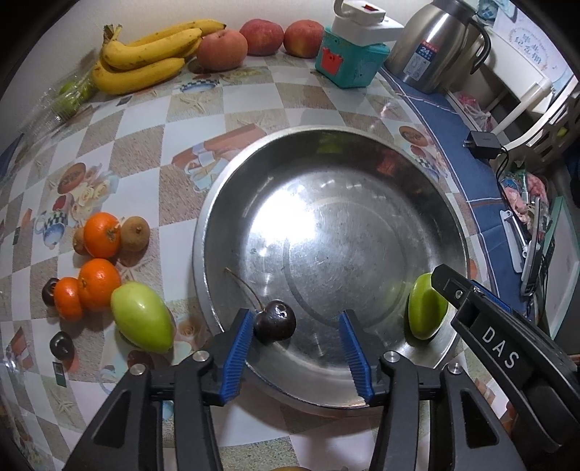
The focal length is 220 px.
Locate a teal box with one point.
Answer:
[349,61]

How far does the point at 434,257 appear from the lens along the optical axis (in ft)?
0.626

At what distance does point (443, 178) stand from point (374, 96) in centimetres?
16.2

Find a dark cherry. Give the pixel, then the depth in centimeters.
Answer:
(274,320), 13.8 centimeters

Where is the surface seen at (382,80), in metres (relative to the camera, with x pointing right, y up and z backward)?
(0.162, 0.317, -0.287)

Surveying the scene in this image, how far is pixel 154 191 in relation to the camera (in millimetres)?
162

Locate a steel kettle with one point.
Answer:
(435, 43)

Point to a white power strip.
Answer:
[366,24]

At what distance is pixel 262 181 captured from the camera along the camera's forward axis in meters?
0.170

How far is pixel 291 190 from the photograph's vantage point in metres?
0.184

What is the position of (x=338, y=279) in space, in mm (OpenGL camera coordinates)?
(35, -19, -173)

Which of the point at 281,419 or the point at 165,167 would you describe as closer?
the point at 281,419

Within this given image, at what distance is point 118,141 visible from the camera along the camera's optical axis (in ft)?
0.543

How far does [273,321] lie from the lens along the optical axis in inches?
5.42

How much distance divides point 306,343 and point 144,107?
1.031 ft

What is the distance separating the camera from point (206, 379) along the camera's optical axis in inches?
2.65

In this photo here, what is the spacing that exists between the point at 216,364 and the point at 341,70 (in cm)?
34.2

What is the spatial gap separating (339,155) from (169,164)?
0.159 meters

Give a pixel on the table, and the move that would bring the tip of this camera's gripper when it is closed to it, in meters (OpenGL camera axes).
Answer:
(144, 174), offset (-0.139, 0.111, -0.033)

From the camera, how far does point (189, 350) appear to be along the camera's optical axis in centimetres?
13.8

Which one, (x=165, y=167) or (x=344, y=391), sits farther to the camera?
(x=165, y=167)

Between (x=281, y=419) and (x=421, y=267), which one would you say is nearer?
(x=281, y=419)

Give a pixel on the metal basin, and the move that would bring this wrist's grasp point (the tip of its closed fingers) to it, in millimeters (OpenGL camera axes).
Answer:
(452, 232), offset (157, 58, -48)
